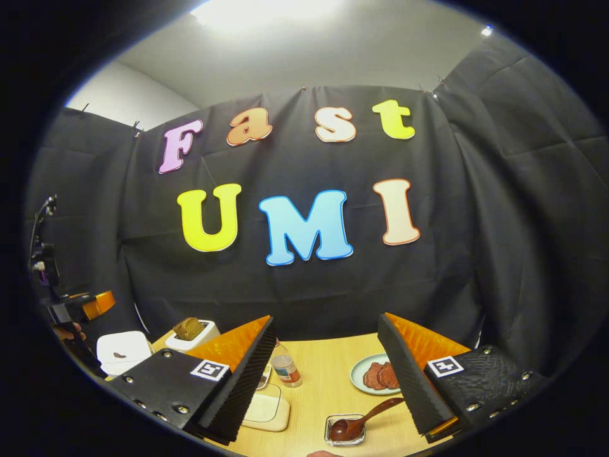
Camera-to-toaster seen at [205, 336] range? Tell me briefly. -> Estimated at 51.0 cm.
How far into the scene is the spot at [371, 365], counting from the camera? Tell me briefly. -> Around 44.1 cm.
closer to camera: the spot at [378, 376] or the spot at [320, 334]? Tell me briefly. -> The spot at [378, 376] is closer to the camera.
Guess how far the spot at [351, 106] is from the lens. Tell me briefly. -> Maybe 83.6 cm.
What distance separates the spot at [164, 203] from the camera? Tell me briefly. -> That's 80.0 cm.
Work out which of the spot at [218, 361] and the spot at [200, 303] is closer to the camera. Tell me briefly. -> The spot at [218, 361] is in front.
